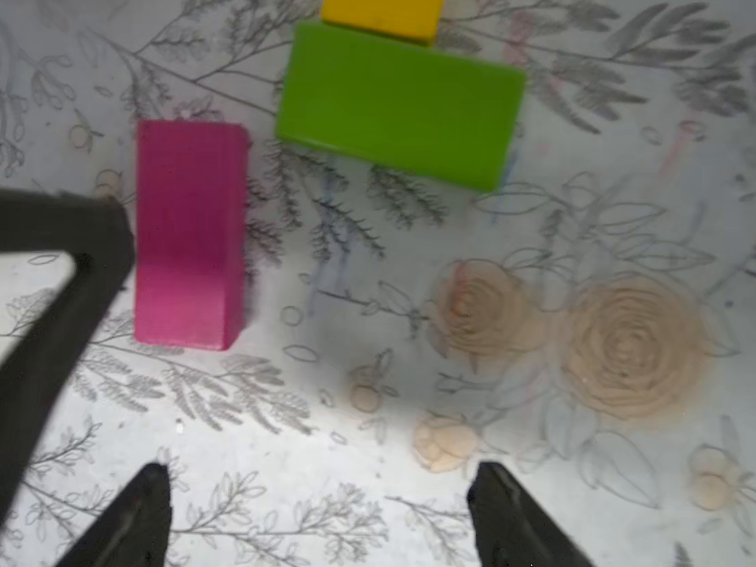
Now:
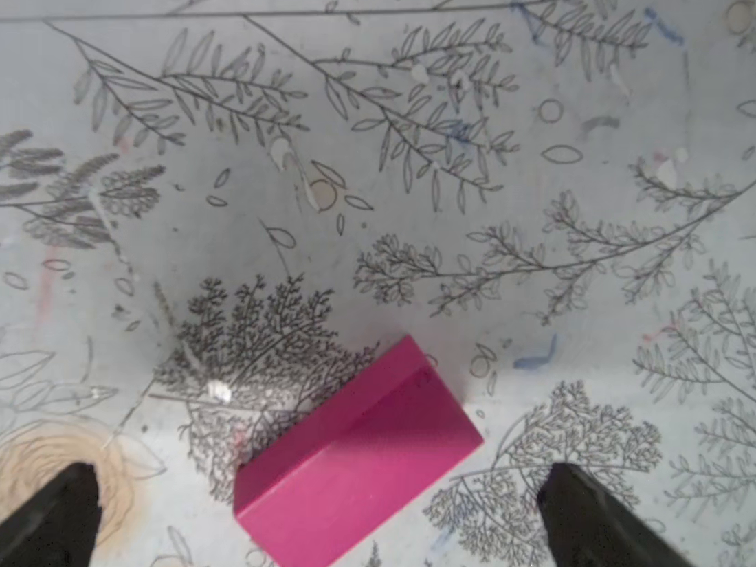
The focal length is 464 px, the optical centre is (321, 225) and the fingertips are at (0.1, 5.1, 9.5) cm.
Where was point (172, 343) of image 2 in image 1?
out of view
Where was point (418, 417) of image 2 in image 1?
out of view
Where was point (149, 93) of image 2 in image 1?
out of view
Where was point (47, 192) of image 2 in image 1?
[704, 59]
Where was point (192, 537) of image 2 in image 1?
[744, 434]
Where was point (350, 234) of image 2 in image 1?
out of view
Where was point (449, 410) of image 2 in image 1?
out of view
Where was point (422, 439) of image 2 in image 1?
out of view
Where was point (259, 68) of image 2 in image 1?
out of view
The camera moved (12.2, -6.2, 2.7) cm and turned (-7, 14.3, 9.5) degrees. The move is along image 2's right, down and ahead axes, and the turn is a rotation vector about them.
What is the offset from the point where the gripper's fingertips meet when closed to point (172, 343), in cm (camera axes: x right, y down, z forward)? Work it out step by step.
In image 1: out of view, so can't triangulate
Estimated depth ≈ 11.7 cm
Right of the camera ≈ -3.8 cm
Down from the camera ≈ 2.8 cm
From the fingertips = (right, down, depth) - fingertips = (-3.8, 2.8, 11.7) - (0.1, 5.1, 9.5) = (-3.9, -2.3, 2.2) cm
Would the fingertips close on that exact spot? no
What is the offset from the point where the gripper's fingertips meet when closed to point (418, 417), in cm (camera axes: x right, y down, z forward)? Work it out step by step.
In image 1: out of view, so can't triangulate
Estimated depth ≈ 11.5 cm
Right of the camera ≈ 2.4 cm
Down from the camera ≈ 4.5 cm
From the fingertips = (right, down, depth) - fingertips = (2.4, 4.5, 11.5) - (0.1, 5.1, 9.5) = (2.3, -0.6, 2.0) cm
Would the fingertips close on that exact spot? no
